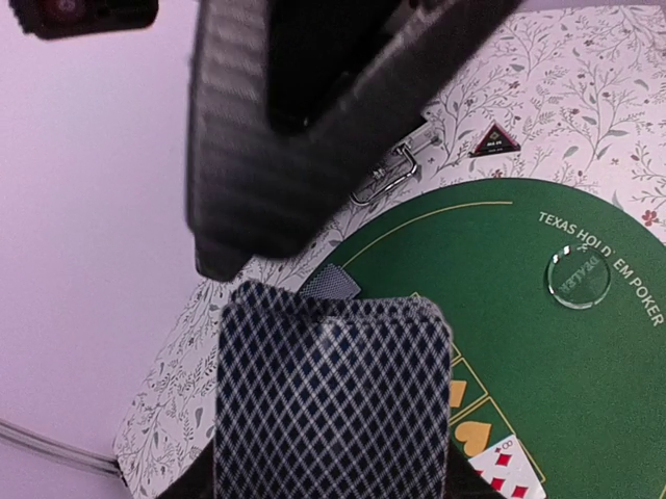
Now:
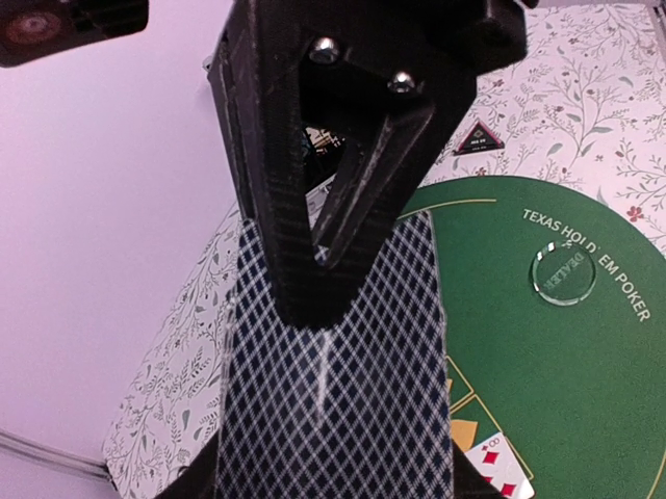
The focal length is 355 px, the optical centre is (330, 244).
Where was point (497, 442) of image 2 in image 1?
[511, 444]
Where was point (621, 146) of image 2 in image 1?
[637, 149]
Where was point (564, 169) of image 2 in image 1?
[580, 173]
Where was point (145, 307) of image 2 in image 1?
[159, 305]
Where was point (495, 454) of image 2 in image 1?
[508, 457]
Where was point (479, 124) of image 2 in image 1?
[495, 126]
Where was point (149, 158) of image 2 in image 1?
[164, 157]
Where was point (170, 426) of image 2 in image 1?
[182, 424]
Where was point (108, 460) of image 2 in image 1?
[119, 456]
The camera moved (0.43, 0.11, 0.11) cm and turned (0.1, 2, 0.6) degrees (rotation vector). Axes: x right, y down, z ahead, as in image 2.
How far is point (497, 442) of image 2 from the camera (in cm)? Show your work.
Match in image 1: (511, 444)
Lens distortion: too large to triangulate
Estimated depth ≈ 22.6 cm
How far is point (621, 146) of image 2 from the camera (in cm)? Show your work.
Match in image 1: (637, 149)
Lens distortion: too large to triangulate
Estimated depth ≈ 28.5 cm
